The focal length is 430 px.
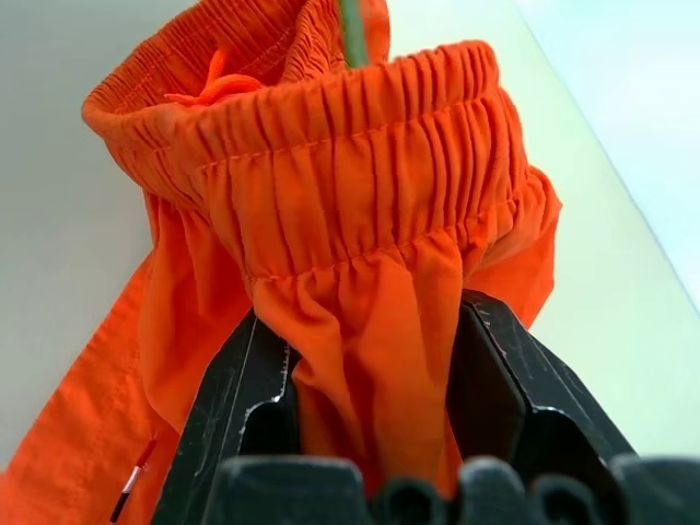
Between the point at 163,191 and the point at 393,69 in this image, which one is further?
the point at 163,191

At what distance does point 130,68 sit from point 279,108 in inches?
3.83

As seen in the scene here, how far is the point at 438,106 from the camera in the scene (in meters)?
0.067

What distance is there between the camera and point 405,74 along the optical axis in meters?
0.063

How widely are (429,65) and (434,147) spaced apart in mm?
12

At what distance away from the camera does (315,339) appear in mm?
64

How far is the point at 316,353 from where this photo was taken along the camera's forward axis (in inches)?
2.48

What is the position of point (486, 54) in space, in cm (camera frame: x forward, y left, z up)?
(6.9, -2.3, 3.3)

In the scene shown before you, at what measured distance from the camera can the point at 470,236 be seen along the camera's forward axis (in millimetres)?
72

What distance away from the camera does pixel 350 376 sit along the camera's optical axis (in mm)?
65

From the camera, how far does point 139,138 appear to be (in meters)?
0.076

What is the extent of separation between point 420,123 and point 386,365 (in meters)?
0.037

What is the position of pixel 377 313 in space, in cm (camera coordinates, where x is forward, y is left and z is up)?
(6.5, -0.5, -0.8)

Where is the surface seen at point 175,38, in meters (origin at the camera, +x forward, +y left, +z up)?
(0.139, 0.056, 0.072)

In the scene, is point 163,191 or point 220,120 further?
point 163,191

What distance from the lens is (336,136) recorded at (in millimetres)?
63

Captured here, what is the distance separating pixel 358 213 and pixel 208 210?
24 mm

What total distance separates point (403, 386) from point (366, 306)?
0.042 ft

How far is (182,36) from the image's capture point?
0.140 meters

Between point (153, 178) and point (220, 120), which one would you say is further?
point (153, 178)
